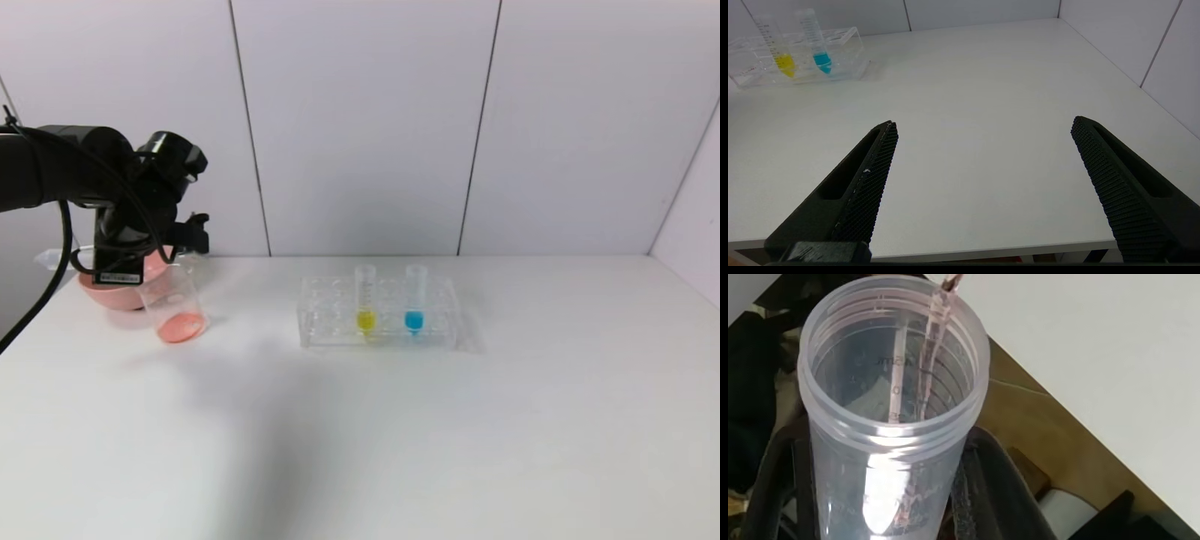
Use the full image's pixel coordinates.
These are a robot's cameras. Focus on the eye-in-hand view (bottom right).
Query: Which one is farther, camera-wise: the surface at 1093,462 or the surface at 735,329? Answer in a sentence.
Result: Of the surface at 1093,462 and the surface at 735,329, the more remote from the camera is the surface at 1093,462.
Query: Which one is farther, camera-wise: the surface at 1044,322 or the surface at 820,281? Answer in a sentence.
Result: Of the surface at 1044,322 and the surface at 820,281, the more remote from the camera is the surface at 820,281.
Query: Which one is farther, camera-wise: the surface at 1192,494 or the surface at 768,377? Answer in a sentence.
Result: Of the surface at 1192,494 and the surface at 768,377, the more remote from the camera is the surface at 768,377.
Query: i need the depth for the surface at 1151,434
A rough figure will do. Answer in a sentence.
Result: From the lens, the surface at 1151,434 is about 14 inches away.
